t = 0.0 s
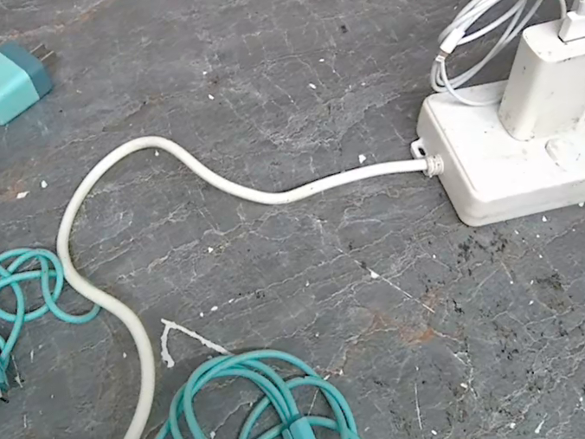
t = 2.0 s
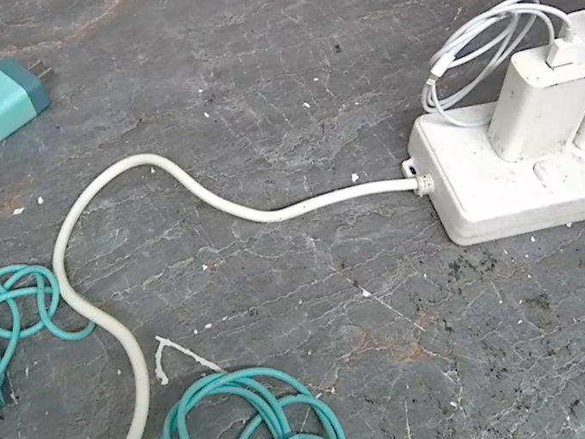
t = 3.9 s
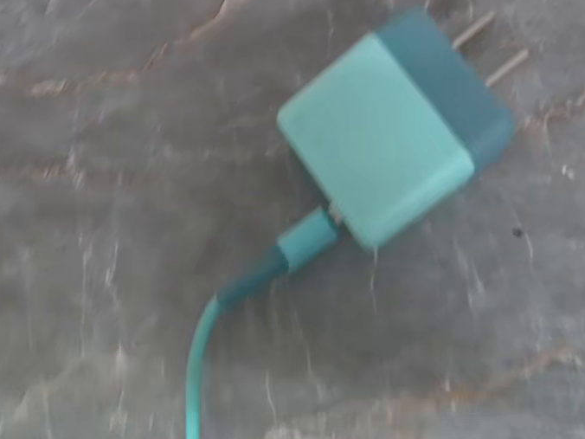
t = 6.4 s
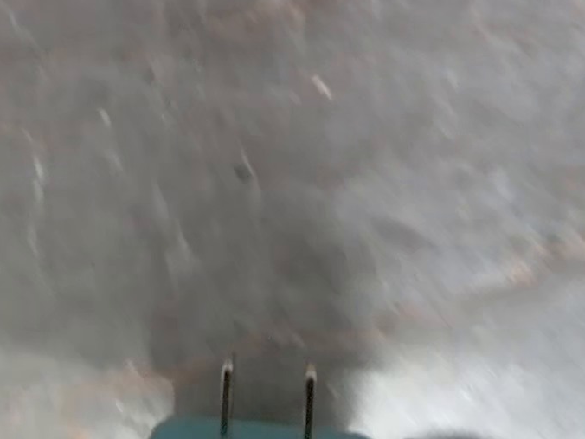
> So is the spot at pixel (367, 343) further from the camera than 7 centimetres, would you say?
yes
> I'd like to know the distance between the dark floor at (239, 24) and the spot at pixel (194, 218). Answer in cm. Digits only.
3.4
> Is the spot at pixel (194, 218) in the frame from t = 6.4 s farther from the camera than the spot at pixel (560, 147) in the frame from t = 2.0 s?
no
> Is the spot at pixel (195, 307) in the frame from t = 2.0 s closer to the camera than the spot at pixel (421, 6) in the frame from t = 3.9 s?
no
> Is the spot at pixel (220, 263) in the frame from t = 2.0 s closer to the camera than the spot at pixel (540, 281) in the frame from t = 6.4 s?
no
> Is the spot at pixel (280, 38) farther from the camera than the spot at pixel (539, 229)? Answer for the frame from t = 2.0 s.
yes
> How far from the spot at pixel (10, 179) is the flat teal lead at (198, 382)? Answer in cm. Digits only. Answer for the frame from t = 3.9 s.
8.8
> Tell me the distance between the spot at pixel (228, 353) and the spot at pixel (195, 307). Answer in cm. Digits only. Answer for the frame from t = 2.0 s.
3.3
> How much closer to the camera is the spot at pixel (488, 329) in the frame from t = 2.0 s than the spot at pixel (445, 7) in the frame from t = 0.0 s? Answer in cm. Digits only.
13.2
